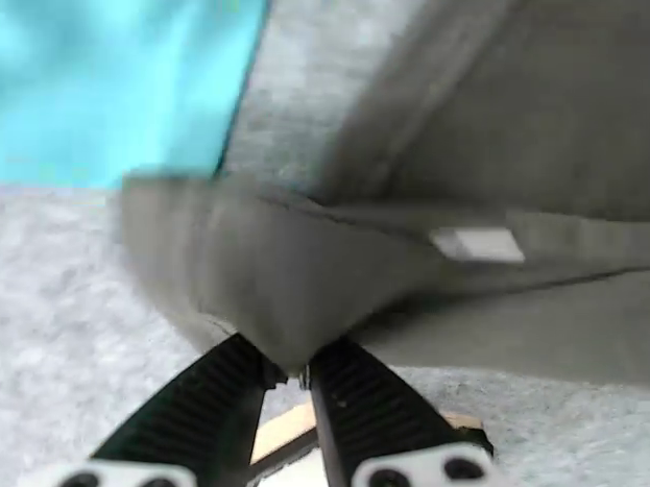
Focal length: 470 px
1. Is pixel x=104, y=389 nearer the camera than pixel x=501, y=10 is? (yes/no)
no
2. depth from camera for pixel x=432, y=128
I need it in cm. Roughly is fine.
11 centimeters
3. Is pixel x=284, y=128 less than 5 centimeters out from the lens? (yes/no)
no
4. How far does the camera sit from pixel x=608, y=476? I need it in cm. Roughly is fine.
23 centimeters
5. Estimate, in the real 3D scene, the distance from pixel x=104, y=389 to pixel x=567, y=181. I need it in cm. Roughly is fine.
16 centimeters
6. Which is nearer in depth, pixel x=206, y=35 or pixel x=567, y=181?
pixel x=206, y=35
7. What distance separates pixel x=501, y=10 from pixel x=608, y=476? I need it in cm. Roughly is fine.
23 centimeters
